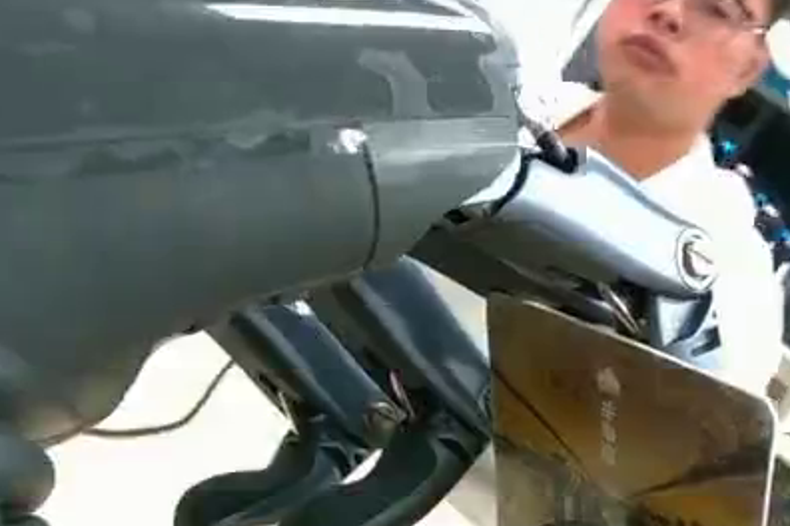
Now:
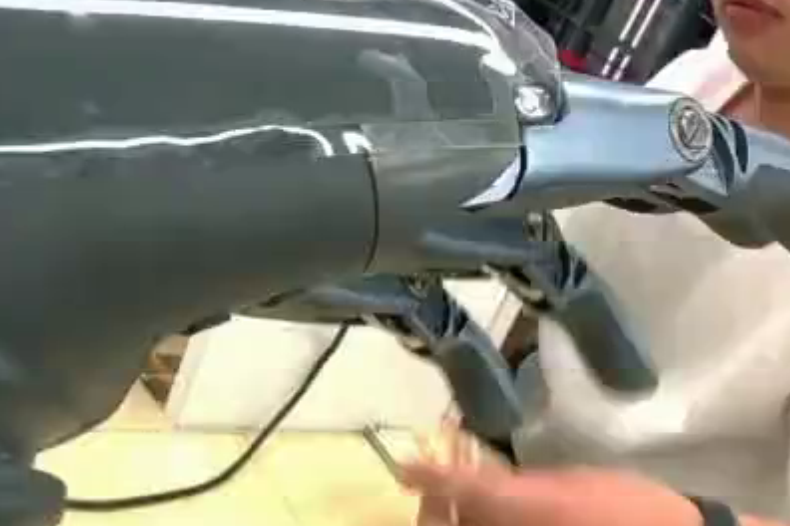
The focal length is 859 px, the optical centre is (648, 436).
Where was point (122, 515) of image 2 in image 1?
[134, 443]
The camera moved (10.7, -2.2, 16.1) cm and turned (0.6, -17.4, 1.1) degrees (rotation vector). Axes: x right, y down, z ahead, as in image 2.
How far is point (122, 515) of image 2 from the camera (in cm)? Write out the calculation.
In image 1: (134, 443)
Lens distortion: small
Without the rotation = (134, 443) rotated by (-0.6, 17.4, -1.1) degrees = (442, 457)
Shift in x = 442 - 122 = 320 px
Pixels from centre = 442 - 648 = -206 px
Depth = (focal length * move right - pixels from centre * move ahead) / shift = (859 * 10.7 - (-206) * 16.1) / 320 = (9191.3 - (-3316.6)) / 320 = 12507.9 / 320 = 39.1 cm
